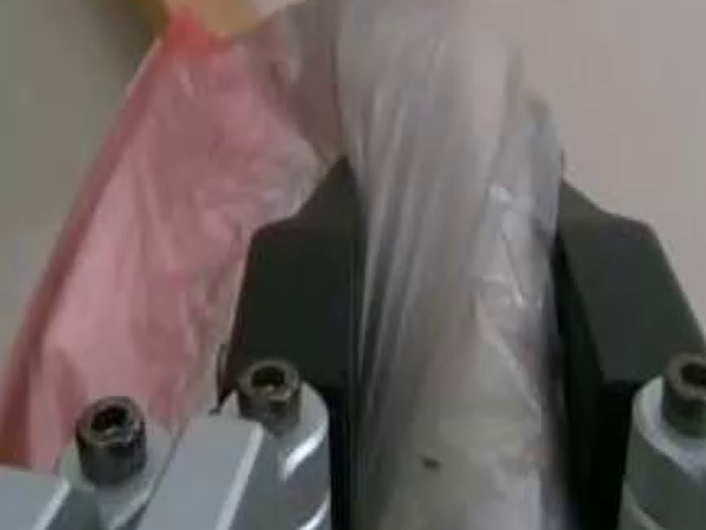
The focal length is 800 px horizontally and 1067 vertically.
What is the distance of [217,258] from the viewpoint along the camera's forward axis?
0.486 feet

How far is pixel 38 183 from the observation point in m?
0.420

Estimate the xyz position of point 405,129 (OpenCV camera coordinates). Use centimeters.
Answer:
(0.8, -1.6, 12.5)

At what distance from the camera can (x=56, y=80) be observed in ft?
1.325

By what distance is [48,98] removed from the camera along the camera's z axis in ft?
1.334

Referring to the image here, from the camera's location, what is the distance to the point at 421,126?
12.4cm

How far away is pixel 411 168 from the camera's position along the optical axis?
122mm

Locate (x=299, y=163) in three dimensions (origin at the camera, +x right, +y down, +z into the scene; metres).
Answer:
(-0.010, -0.014, 0.149)

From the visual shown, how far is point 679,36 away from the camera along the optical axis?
769 millimetres

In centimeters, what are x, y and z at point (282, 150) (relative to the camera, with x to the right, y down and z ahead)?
(-1.3, -1.6, 15.1)

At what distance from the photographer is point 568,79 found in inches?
30.40

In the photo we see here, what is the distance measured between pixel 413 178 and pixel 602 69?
2.312 ft

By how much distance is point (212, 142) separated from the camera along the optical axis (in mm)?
155

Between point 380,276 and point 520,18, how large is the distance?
664 mm
